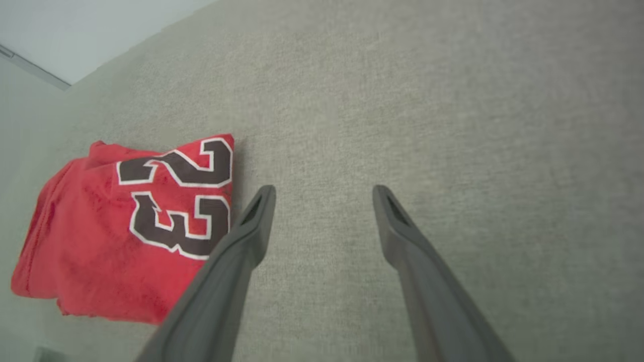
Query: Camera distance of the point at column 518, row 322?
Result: 0.111 m
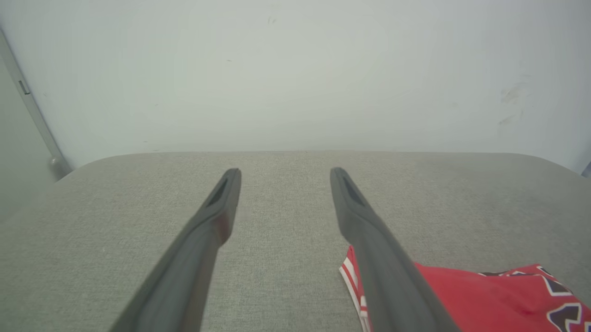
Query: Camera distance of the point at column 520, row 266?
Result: 0.245 m
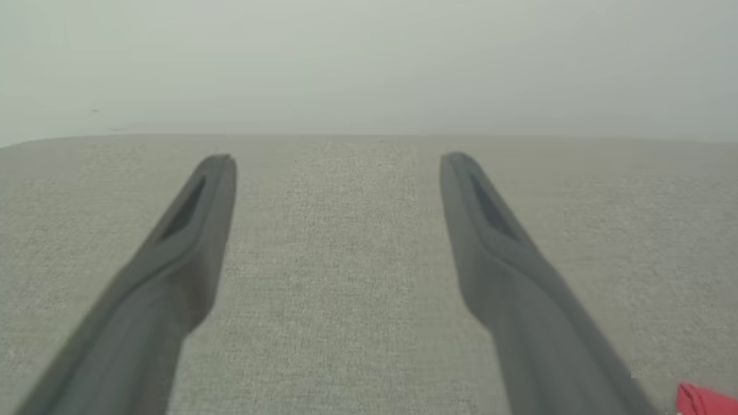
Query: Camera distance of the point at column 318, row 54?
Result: 0.629 m
